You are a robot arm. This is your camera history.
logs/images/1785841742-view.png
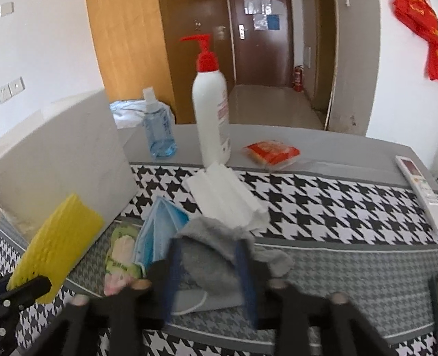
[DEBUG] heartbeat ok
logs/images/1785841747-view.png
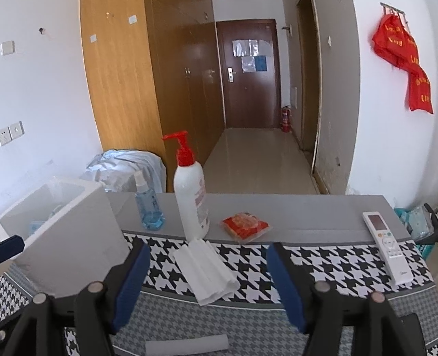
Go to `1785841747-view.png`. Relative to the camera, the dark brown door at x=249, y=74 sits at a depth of 329 centimetres.
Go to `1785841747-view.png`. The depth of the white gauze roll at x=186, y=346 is 19 centimetres.
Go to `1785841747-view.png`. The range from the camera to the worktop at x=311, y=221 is 39 centimetres.
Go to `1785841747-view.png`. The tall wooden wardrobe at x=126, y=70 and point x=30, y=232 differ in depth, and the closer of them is point x=30, y=232.
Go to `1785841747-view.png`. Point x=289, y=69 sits 300 centimetres from the camera.
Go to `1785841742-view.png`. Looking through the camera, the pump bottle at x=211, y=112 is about 27 centimetres away.
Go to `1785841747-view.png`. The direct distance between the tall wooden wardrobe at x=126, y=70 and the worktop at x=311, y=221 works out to 141 centimetres.
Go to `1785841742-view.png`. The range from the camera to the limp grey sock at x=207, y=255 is 15 centimetres.
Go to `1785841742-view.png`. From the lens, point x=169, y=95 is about 133 centimetres away.
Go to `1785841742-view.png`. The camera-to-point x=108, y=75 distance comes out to 128 centimetres.
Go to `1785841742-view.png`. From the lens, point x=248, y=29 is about 282 centimetres away.
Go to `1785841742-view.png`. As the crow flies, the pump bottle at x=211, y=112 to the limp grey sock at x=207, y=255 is 18 centimetres.
